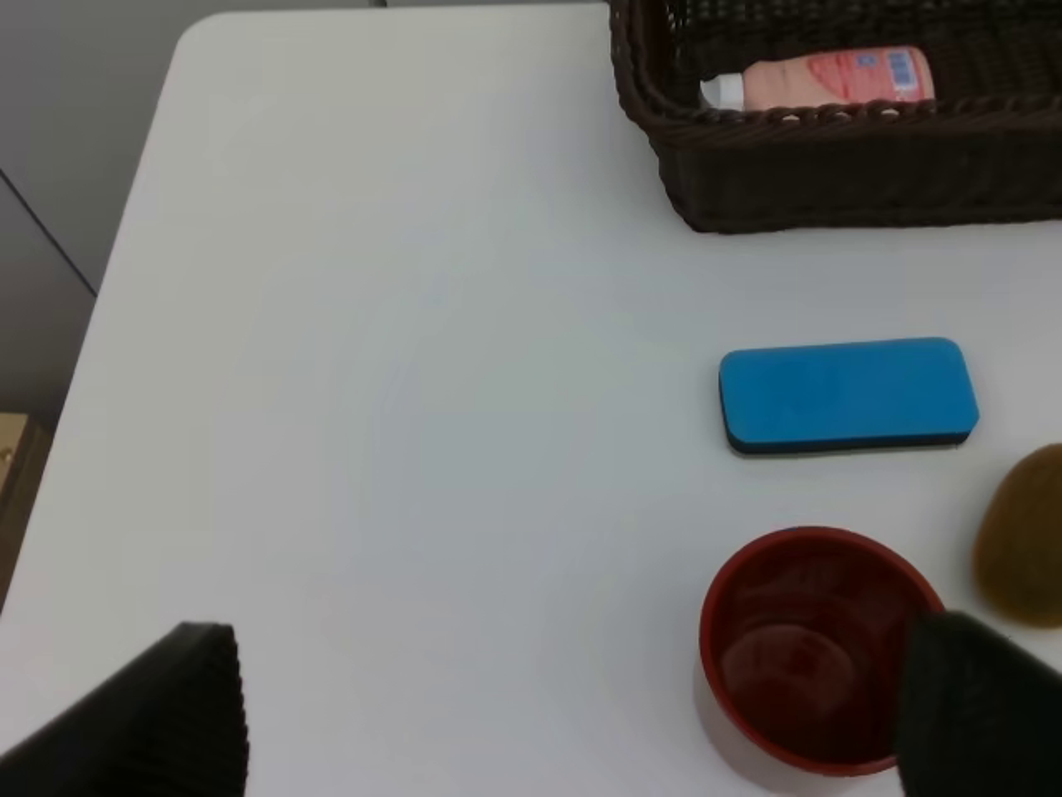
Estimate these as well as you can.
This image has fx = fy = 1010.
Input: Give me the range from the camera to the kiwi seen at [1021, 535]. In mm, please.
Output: 398 millimetres
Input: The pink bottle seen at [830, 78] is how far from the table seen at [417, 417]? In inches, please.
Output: 10.7 inches
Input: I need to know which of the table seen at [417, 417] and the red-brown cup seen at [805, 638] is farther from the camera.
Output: The table
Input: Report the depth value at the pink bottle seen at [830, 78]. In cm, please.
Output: 51.8 centimetres
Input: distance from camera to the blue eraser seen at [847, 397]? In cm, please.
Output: 45.8 centimetres
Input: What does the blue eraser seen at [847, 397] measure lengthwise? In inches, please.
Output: 4.4 inches
